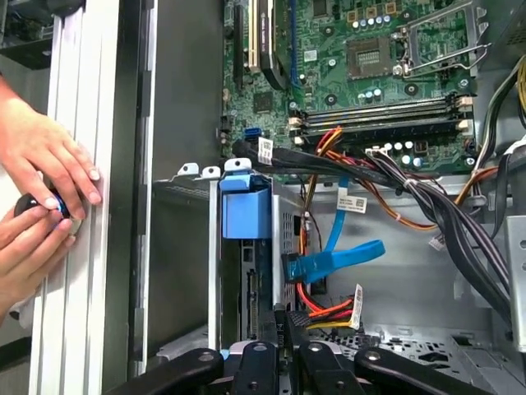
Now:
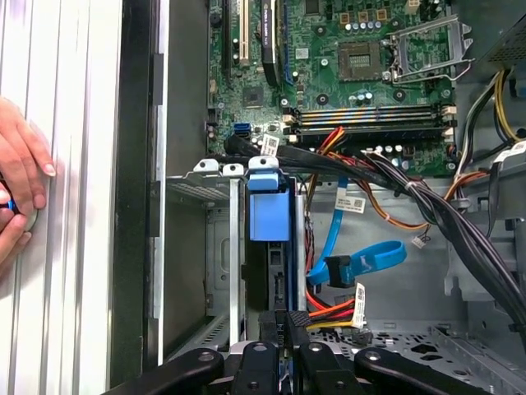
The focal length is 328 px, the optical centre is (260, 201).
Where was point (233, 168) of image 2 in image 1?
[211, 170]
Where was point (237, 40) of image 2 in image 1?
[247, 49]
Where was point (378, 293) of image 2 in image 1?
[391, 297]
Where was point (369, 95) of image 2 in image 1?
[377, 92]
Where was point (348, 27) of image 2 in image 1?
[355, 25]
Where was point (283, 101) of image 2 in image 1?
[292, 104]
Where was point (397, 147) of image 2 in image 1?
[407, 144]
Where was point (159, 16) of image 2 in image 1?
[147, 37]
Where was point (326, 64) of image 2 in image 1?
[334, 64]
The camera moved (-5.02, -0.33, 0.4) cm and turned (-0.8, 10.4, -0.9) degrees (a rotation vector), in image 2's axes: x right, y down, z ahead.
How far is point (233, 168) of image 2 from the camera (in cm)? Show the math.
Same point in image 1: (211, 170)
Lens distortion: small
Corrected for the turn = (211, 170) rotated by (0.8, -10.4, 0.9) degrees = (148, 163)
Parallax in x = 148 - 233 = -85 px
Pixels from centre = 148 - 260 = -112 px
Depth = (focal length * move right - pixels from centre * move ahead) / parallax = (328 * (-5.02) - (-112) * 0.4) / (-85) = (-1646.56 - (-44.8)) / (-85) = -1601.76 / (-85) = 18.8 cm
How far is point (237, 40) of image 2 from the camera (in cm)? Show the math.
Same point in image 1: (247, 49)
Lens distortion: small
Corrected for the turn = (247, 49) rotated by (0.8, -10.4, 0.9) degrees = (189, 39)
Parallax in x = 189 - 237 = -48 px
Pixels from centre = 189 - 260 = -71 px
Depth = (focal length * move right - pixels from centre * move ahead) / parallax = (328 * (-5.02) - (-71) * 0.4) / (-48) = (-1646.56 - (-28.4)) / (-48) = -1618.16 / (-48) = 33.7 cm
